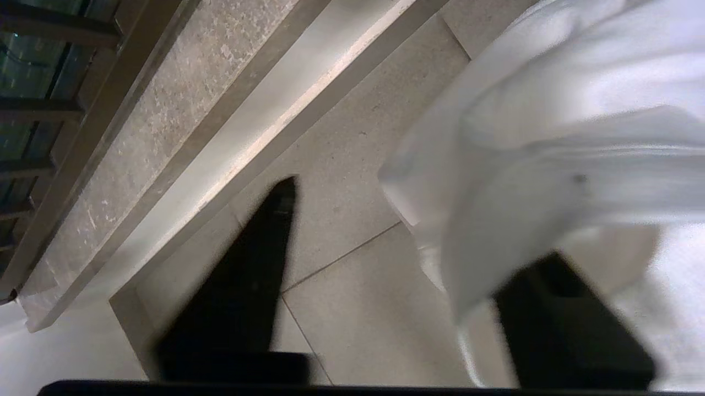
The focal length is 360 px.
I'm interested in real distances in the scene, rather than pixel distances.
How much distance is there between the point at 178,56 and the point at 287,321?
596 millimetres

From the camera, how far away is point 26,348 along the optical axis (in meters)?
0.830

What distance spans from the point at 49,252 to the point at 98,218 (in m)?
0.226

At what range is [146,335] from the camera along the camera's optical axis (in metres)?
1.065

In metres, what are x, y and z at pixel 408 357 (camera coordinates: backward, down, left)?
(-0.671, 0.293, -0.102)

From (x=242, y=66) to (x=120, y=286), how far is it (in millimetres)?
894

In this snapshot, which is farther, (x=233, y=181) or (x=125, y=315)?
(x=125, y=315)

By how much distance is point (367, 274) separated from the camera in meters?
0.686

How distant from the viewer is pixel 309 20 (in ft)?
1.189

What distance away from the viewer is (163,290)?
101.2cm

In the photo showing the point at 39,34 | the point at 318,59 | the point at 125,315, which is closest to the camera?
the point at 39,34

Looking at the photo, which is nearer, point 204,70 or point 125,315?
point 204,70

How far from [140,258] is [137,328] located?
0.313 metres

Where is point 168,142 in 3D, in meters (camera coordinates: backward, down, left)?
(-0.462, -0.077, 0.239)

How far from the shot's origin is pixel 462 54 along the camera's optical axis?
1.745 feet

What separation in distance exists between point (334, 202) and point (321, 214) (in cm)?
4.3

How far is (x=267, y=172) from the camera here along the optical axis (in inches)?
29.82

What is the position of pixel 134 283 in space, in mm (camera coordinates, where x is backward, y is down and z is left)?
(-1017, 233, 625)

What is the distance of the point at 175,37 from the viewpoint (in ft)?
1.342

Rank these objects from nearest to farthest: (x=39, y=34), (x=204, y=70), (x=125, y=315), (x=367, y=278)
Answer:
(x=39, y=34), (x=204, y=70), (x=367, y=278), (x=125, y=315)

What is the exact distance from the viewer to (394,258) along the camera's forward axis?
65.3cm

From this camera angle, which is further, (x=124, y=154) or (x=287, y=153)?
(x=287, y=153)

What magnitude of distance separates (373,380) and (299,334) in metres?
0.190
